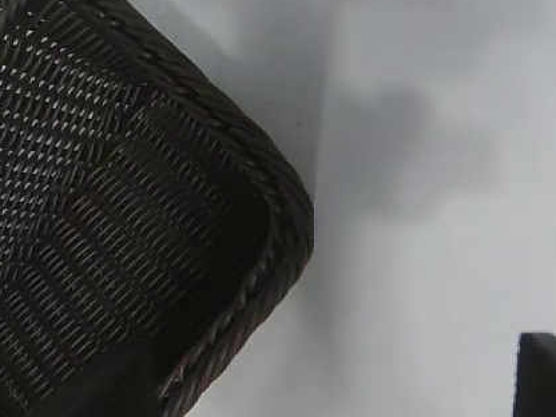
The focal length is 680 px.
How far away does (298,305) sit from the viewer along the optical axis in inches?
13.56

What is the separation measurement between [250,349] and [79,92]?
16.2 cm

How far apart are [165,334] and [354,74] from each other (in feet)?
0.557

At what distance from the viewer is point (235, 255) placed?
35.8cm

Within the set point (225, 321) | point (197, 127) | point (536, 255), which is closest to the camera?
point (225, 321)

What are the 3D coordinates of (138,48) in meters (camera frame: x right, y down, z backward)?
(-0.058, -0.067, -0.293)

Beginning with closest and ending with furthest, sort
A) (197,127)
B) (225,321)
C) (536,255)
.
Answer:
(225,321), (536,255), (197,127)

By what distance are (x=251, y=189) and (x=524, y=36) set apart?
0.152m

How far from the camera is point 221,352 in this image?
0.250 meters

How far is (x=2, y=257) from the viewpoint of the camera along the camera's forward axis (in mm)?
393

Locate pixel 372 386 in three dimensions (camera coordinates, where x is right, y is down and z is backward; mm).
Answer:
(45, 85, -324)

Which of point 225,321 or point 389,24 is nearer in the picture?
point 225,321

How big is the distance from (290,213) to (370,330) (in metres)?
0.094

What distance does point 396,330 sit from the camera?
32.3 cm

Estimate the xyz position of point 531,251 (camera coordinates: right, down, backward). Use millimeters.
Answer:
(113, 19, -301)

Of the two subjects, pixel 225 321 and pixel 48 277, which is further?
pixel 48 277

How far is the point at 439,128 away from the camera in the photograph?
0.325 m

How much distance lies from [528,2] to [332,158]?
0.118 meters

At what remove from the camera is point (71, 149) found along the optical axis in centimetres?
38.8

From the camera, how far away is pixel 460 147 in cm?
32.0

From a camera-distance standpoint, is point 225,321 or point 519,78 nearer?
point 225,321

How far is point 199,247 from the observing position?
0.368 meters

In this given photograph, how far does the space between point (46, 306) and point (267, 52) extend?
0.191 meters
